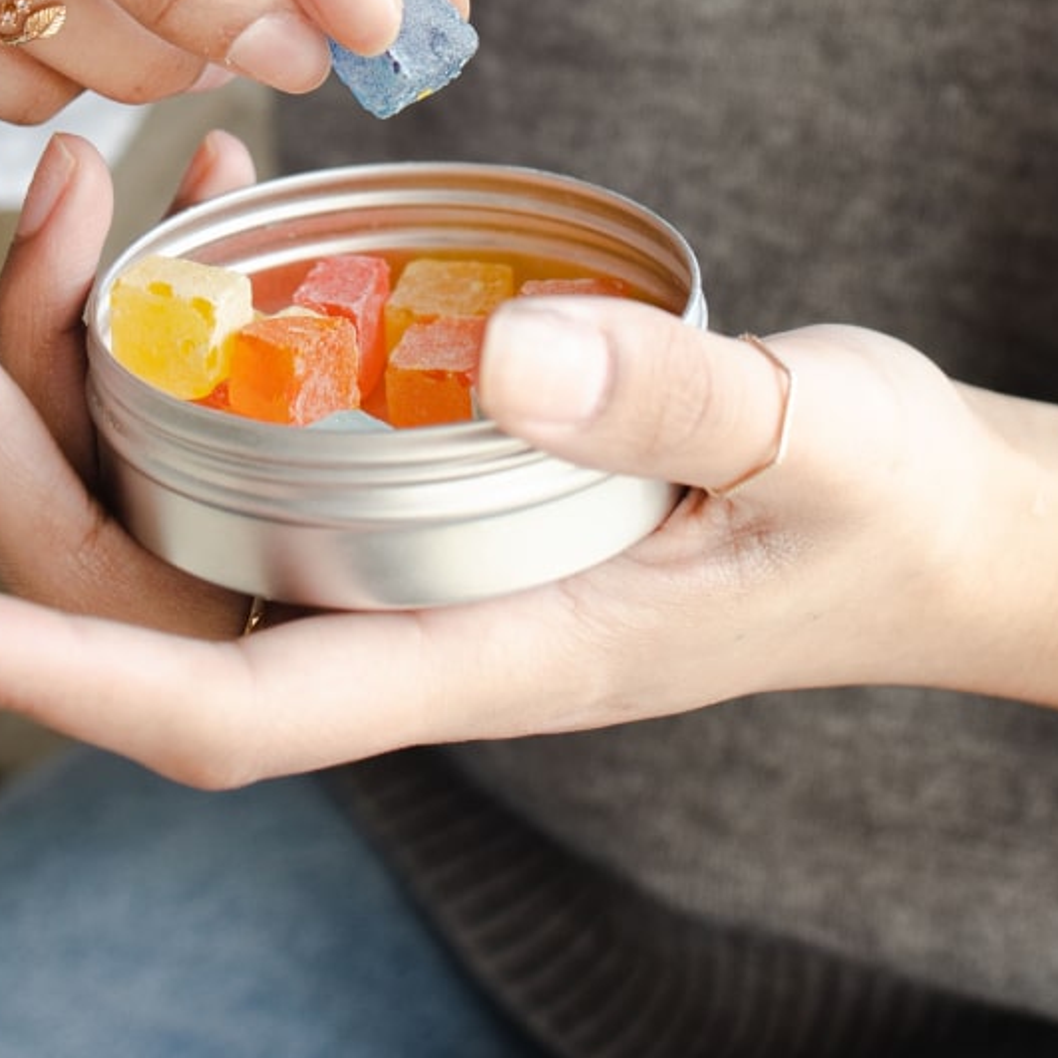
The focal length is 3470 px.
The silver metal tin at pixel (400, 476) — depth? Approximately 0.401m
How far does pixel (108, 995) sit from the silver metal tin at pixel (400, 476)? Approximately 0.265m
At what distance from the camera does pixel (1037, 263) appear? Approximately 0.580m
How far into the scene is pixel (577, 852), counting from the camera? Approximately 0.633m
Does pixel (331, 706) appear deeper in the image than pixel (108, 995)? (Y/N) N
